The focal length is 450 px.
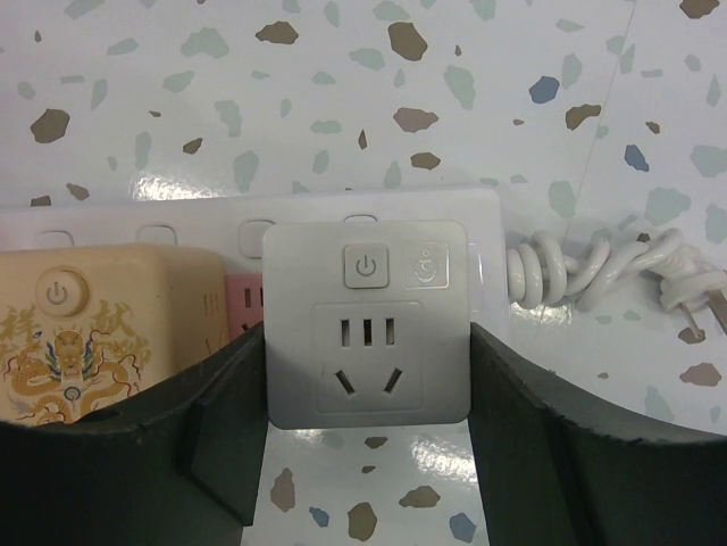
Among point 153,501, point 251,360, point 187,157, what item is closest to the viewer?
point 153,501

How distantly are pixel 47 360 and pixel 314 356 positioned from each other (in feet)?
0.243

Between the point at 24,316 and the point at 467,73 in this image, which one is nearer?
the point at 24,316

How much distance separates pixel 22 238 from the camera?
0.187 meters

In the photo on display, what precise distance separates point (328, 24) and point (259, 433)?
0.616 feet

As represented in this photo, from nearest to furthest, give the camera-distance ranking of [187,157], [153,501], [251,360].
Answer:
[153,501], [251,360], [187,157]

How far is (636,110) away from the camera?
21.9cm

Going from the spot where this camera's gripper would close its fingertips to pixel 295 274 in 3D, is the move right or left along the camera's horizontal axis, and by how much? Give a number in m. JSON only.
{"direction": "left", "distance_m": 0.020}

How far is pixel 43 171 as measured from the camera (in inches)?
8.20

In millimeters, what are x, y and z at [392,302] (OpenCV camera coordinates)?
(6, 6, 125)

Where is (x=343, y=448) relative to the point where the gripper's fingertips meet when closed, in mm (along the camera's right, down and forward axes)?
(-13, 64, 67)

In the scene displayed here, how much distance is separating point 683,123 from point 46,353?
282 millimetres

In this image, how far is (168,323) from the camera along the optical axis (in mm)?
125

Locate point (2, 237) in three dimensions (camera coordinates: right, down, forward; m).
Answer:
(-0.156, -0.018, 0.187)

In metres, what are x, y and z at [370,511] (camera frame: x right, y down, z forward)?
(-0.001, 0.113, 0.217)

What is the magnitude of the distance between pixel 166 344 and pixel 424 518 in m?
0.160

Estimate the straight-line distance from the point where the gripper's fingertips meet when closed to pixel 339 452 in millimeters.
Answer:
95

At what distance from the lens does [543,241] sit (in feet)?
0.683

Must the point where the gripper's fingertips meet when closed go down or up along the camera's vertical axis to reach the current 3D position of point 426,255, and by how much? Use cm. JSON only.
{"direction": "up", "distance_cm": 2.5}

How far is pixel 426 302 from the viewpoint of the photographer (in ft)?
0.412

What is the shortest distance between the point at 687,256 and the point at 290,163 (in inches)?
7.69

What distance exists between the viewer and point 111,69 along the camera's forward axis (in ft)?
0.685

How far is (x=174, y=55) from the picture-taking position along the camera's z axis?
0.210 metres

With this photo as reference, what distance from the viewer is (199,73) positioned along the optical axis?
0.691 ft

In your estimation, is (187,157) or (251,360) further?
(187,157)

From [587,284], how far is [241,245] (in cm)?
16.0

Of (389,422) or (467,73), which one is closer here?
(389,422)
